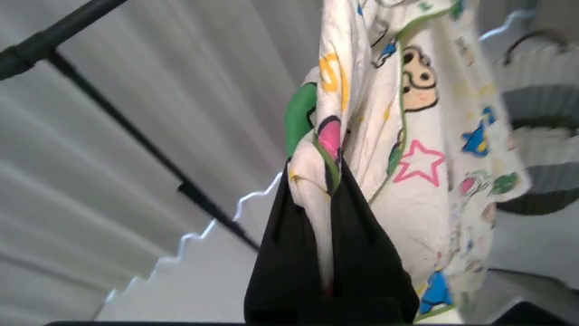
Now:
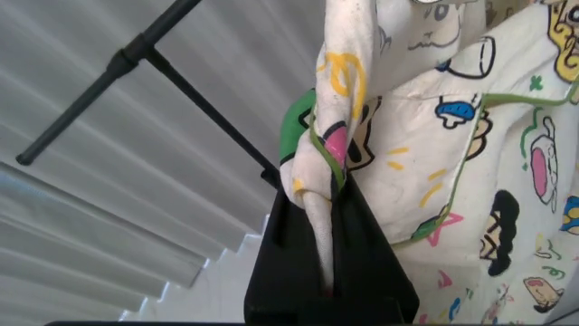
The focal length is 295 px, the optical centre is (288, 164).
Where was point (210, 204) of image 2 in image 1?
[117, 226]
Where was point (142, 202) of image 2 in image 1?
[28, 228]
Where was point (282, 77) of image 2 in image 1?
[201, 94]
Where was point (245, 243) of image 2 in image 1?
[158, 268]
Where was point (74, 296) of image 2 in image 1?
out of view
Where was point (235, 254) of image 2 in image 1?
[146, 281]
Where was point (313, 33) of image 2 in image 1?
[232, 54]
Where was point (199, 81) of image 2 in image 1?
[108, 92]
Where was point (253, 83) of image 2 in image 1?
[170, 98]
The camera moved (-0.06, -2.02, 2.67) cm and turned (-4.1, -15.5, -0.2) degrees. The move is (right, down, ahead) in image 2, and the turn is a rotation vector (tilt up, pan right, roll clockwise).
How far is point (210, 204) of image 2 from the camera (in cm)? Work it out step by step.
Match in image 1: (117, 226)
Lens distortion: small
Corrected for the turn = (117, 226) rotated by (4.1, 15.5, 0.2) degrees = (212, 198)
Parallax in y = 198 - 204 = -6 px, too small to triangulate
Estimated depth ≈ 154.2 cm
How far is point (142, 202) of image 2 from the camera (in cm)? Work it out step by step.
Match in image 1: (28, 228)
Lens distortion: small
Corrected for the turn = (28, 228) rotated by (4.1, 15.5, 0.2) degrees = (147, 197)
Parallax in x = 147 - 142 = 5 px, too small to triangulate
Estimated depth ≈ 140.5 cm
